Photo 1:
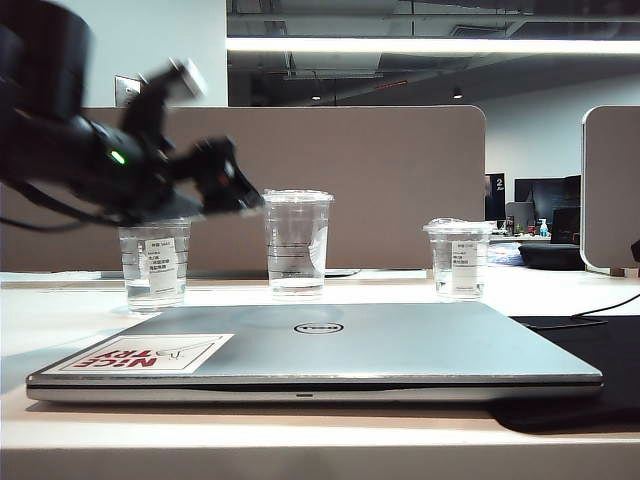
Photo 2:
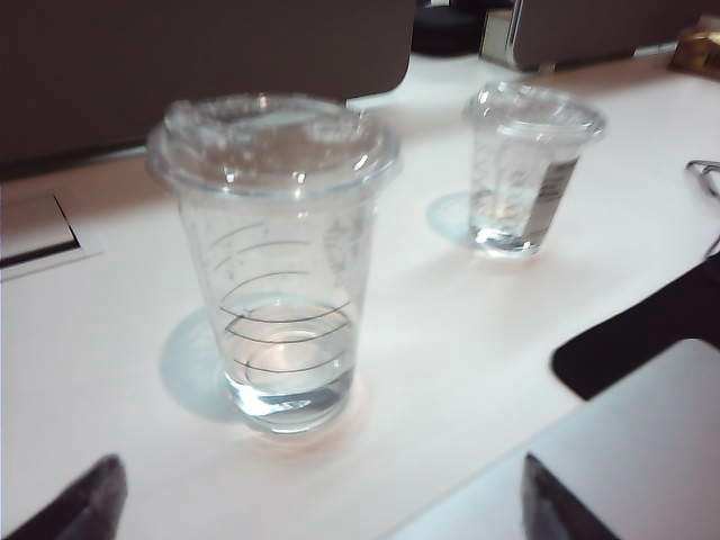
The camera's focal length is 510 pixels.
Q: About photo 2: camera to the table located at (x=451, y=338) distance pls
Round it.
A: 33 cm
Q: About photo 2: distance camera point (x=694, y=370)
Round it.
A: 28 cm
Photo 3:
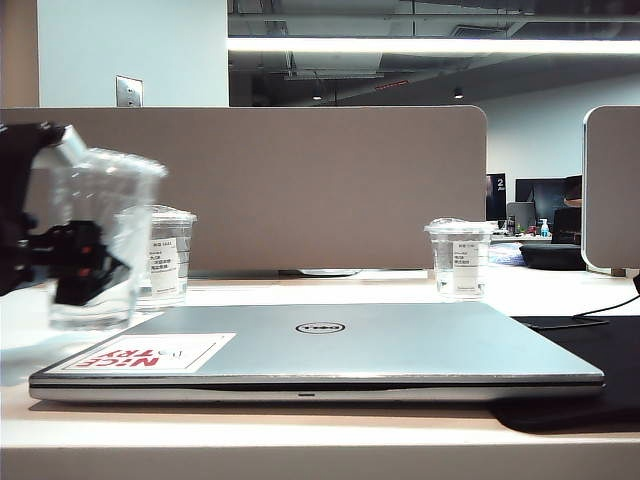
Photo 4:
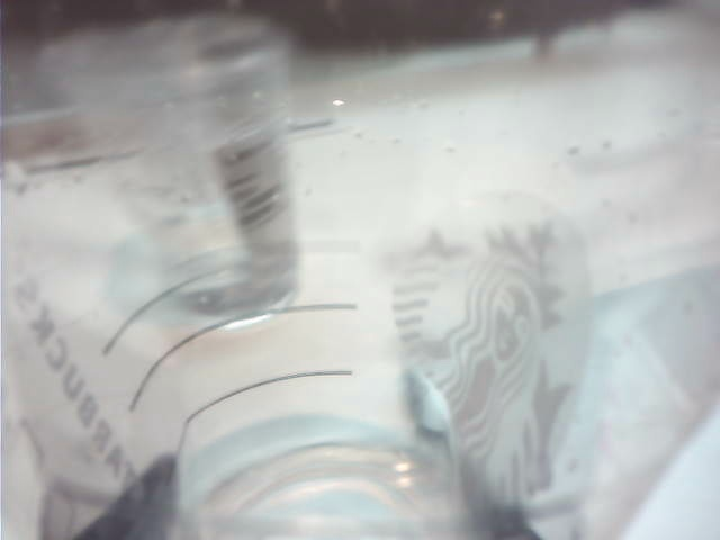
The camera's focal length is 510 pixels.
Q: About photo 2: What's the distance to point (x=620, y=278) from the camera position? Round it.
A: 39 cm
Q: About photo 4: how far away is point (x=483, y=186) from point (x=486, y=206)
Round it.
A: 3 cm
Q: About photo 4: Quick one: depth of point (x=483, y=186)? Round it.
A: 37 cm
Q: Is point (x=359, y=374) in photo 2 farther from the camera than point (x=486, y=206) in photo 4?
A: no
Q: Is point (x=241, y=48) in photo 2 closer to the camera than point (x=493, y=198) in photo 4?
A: no
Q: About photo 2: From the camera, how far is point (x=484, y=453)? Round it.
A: 26 cm
